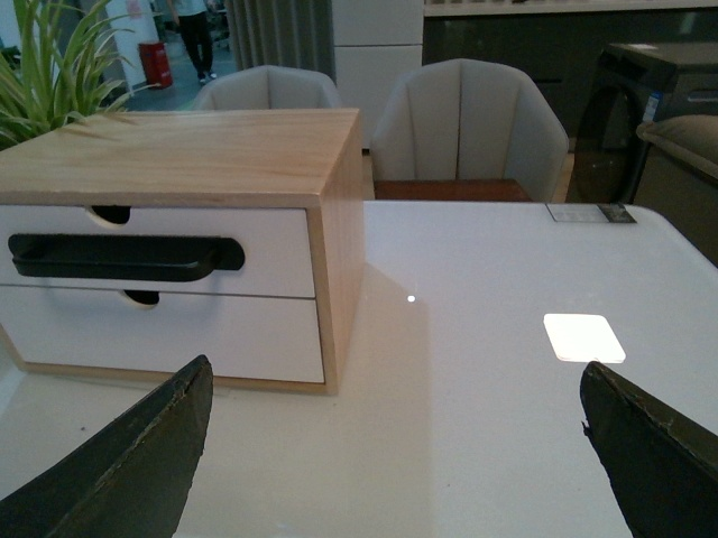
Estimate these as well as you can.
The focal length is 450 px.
(1) distance from the surface at column 508, row 82 to the surface at column 471, row 351? Roughly is fine. Say it as you would aloud.
Solution: eighty-seven centimetres
(2) What's the depth to the surface at column 45, row 121? Roughly is fine. Say it as you would aloud.
Solution: sixty centimetres
(3) How much extra distance from the camera does the drawer seen at column 269, row 252 have compared with the surface at column 649, row 452? Roughly is fine. Say it as you would aloud.
Solution: twenty-seven centimetres
(4) Report the point-to-point distance between the drawer seen at column 269, row 252 and the surface at column 314, row 435. Roughly is fine. Say it as you would aloud.
Solution: eighteen centimetres
(5) Guess how far the surface at column 63, row 358 is from the lens. Roughly is fine. Say it as you would aloud.
Solution: forty-five centimetres
